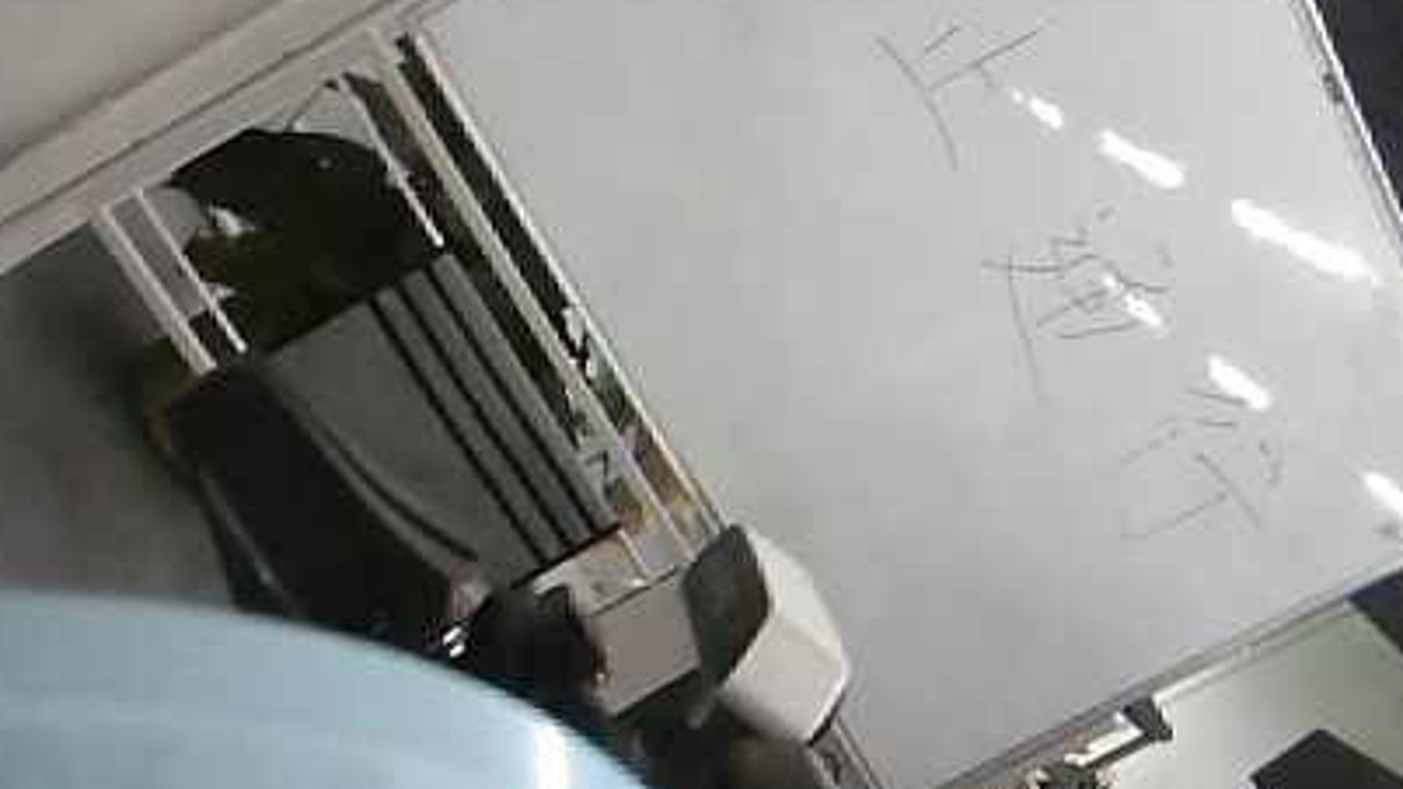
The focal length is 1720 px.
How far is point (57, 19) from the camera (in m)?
2.194
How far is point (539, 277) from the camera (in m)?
2.054
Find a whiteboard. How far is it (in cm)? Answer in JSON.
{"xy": [919, 123], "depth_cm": 196.2}
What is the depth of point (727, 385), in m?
2.021
